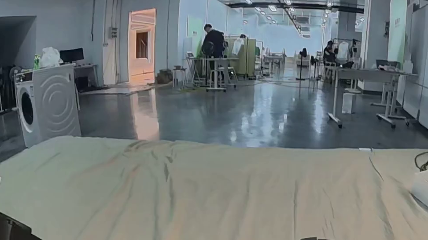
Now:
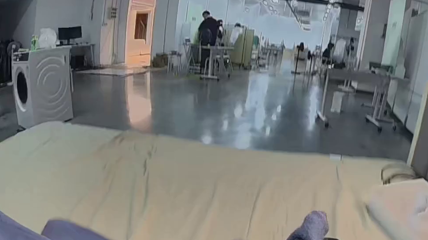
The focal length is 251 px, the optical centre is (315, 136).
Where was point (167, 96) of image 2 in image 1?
[174, 110]
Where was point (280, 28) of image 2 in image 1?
[280, 37]
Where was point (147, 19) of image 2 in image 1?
[147, 37]
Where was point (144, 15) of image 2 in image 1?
[144, 33]
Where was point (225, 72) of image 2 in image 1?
[231, 83]
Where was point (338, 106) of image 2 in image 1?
[348, 107]
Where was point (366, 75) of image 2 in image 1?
[374, 73]
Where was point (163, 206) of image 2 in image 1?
[193, 210]
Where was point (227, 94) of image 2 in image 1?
[234, 105]
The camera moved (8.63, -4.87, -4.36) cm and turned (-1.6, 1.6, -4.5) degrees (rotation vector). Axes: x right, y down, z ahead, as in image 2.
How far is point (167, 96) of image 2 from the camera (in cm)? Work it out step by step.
Same point in image 1: (174, 110)
Lens distortion: too large to triangulate
Depth ≈ 360.1 cm
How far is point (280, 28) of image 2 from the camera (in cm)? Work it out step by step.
Same point in image 1: (280, 37)
Lens distortion: too large to triangulate
Depth ≈ 662.3 cm
